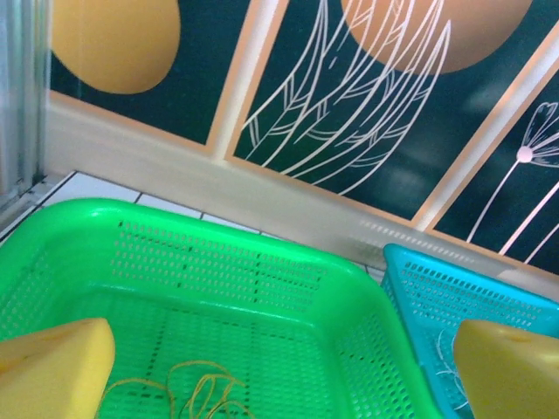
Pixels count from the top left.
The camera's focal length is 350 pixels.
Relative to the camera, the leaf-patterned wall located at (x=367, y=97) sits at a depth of 461 millimeters.
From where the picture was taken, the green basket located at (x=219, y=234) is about 378 millimeters away.
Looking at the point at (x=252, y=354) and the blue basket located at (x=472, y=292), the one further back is the blue basket located at (x=472, y=292).
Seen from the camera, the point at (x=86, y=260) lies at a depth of 349 millimeters.
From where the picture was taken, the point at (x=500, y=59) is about 435 millimeters away.
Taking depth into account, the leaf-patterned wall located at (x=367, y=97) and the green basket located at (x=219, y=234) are 269 millimeters apart.
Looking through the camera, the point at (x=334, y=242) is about 590 millimeters away.
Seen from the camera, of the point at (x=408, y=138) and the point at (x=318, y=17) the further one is the point at (x=408, y=138).
